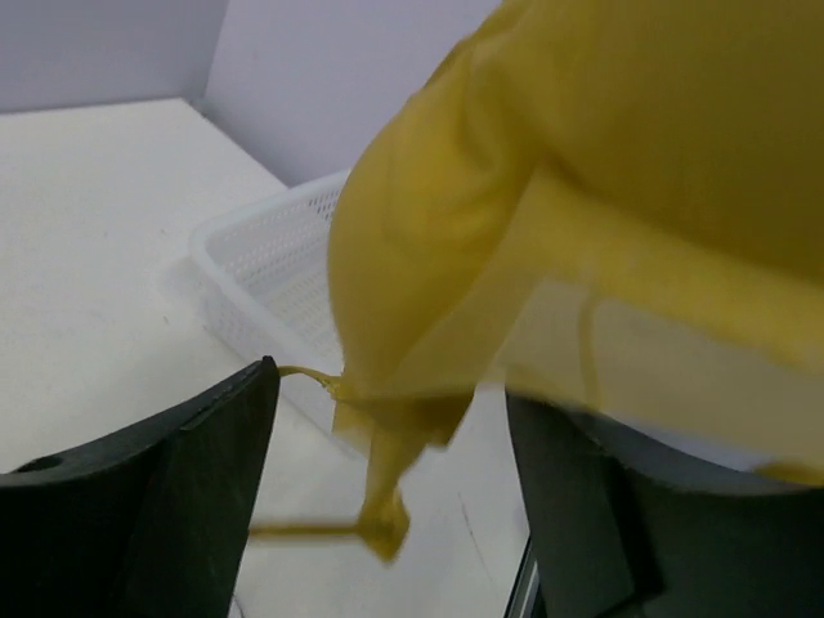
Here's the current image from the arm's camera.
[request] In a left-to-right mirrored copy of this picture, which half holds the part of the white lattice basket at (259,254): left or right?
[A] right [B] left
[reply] [A] right
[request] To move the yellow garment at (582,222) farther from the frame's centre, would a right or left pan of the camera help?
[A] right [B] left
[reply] [B] left
